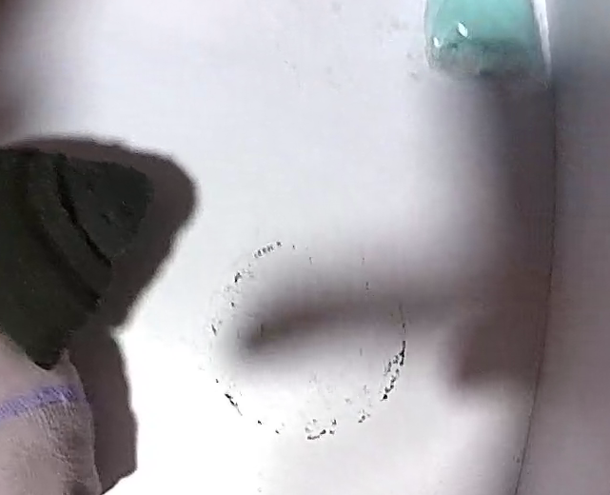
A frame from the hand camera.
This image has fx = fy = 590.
[request] Camera distance of the spot at pixel 434,326?
[reply] Around 20.5 centimetres.
[request] Camera distance of the spot at pixel 4,343?
[reply] Around 18.0 centimetres.
[request] Camera distance of the spot at pixel 242,333?
[reply] Around 20.7 centimetres.
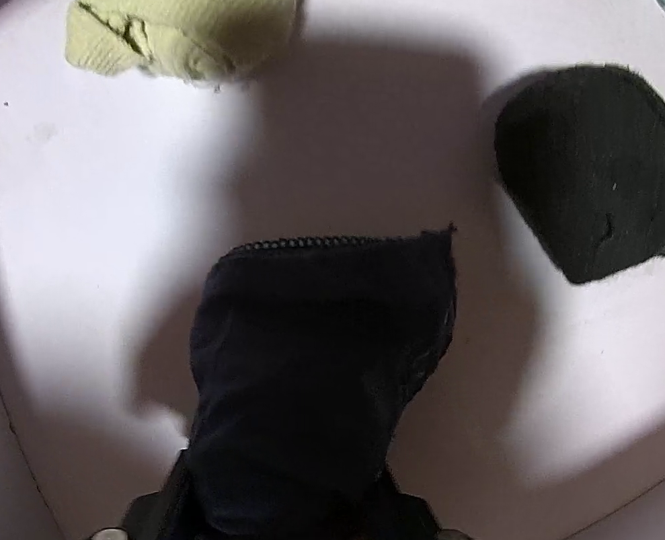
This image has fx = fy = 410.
[request] Camera distance of the spot at pixel 468,152?
[reply] Around 12.4 centimetres.
[request] Camera distance of the spot at pixel 397,98?
[reply] Around 12.3 centimetres.
[request] Camera distance of the spot at pixel 18,418?
[reply] Around 11.8 centimetres.
